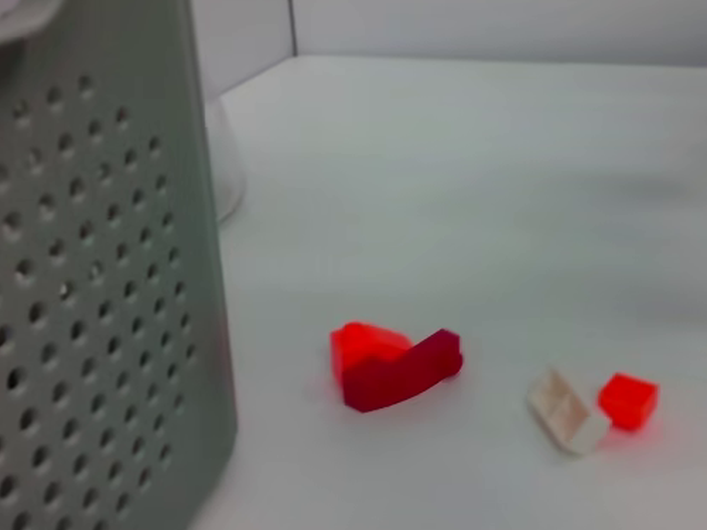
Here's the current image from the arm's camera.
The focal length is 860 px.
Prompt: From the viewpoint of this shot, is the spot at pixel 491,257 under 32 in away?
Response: yes

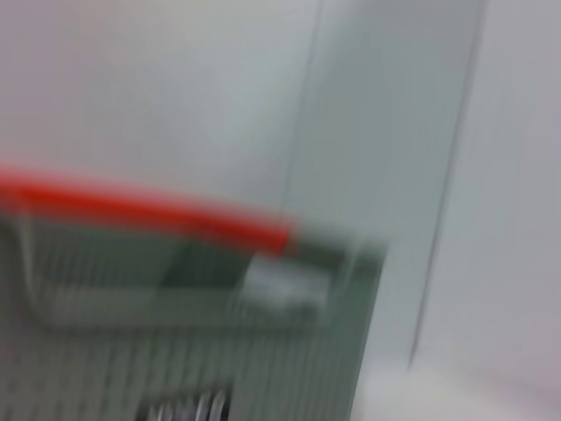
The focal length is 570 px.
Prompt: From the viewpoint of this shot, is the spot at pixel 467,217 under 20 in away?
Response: no

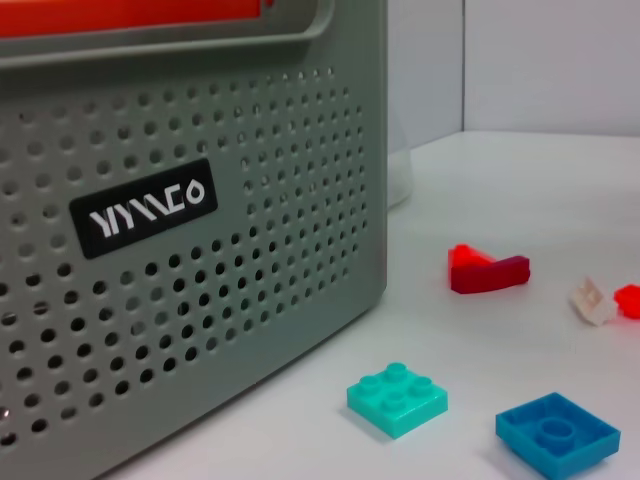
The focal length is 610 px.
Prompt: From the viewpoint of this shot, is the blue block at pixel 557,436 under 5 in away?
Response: no

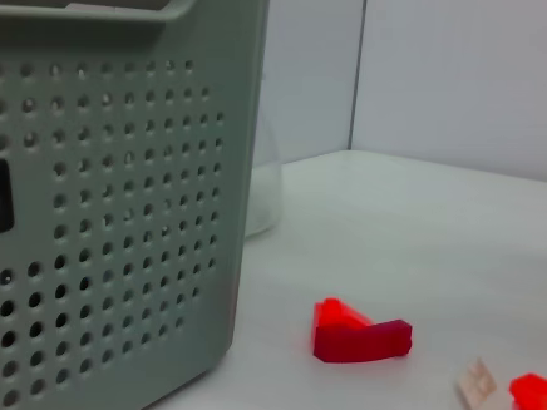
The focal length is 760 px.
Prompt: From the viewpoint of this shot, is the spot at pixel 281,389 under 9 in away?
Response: no

